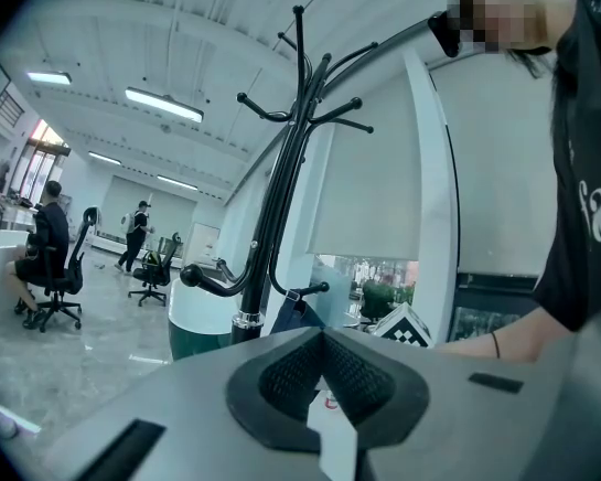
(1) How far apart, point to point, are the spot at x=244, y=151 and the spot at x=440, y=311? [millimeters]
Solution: ~3507 mm
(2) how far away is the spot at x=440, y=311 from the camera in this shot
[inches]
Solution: ~13.2 in
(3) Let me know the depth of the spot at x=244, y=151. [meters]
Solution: ~2.918 m
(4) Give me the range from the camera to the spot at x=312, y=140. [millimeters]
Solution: ~1360 mm
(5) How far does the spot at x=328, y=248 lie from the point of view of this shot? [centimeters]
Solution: ~102.0 cm
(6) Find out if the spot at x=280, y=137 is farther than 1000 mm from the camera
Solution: yes
